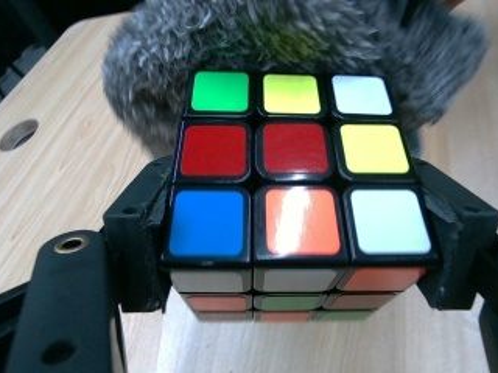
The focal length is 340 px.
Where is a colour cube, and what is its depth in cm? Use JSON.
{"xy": [298, 244], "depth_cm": 7.7}
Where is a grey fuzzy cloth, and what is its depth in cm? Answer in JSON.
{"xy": [316, 36], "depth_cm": 9.5}
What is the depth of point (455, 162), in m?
0.219
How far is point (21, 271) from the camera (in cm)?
26.2
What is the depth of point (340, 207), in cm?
8.3
